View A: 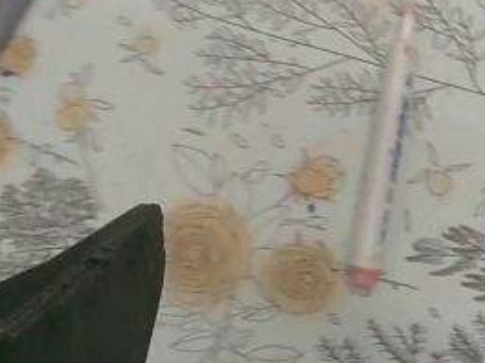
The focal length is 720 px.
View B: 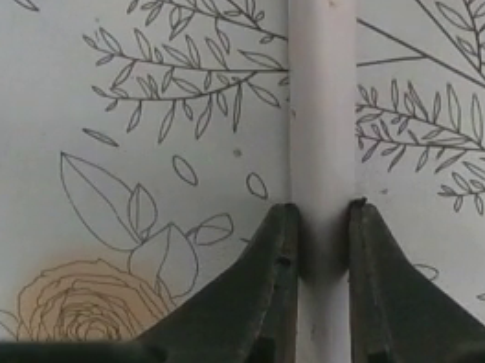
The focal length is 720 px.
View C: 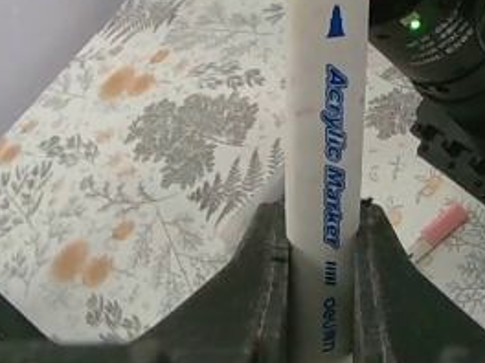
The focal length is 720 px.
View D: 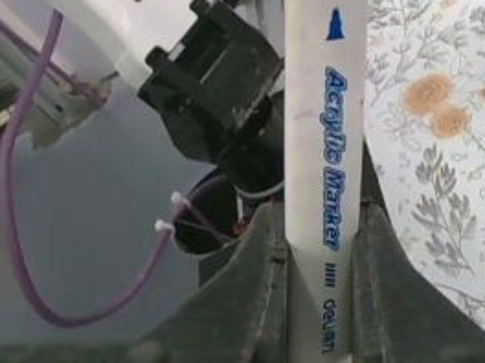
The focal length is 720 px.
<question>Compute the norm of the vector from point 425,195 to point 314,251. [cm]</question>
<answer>35.7 cm</answer>
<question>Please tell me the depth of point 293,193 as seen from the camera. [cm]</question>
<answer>11.9 cm</answer>
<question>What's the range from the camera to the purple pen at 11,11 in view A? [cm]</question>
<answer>31.6 cm</answer>
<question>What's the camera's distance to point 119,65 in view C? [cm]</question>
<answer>79.5 cm</answer>
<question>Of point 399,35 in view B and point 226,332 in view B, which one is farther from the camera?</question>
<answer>point 399,35 in view B</answer>
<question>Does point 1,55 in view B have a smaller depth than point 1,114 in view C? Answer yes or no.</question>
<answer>yes</answer>
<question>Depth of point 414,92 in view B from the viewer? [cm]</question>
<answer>14.0 cm</answer>
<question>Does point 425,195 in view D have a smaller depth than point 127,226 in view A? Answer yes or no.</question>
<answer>no</answer>
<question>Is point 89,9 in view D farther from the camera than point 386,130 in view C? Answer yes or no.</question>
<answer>no</answer>
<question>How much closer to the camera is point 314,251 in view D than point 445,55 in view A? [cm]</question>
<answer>15.3 cm</answer>
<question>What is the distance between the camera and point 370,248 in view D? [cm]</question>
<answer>11.4 cm</answer>
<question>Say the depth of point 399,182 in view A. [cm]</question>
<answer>27.4 cm</answer>
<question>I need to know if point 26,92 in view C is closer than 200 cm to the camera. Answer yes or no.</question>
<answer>yes</answer>
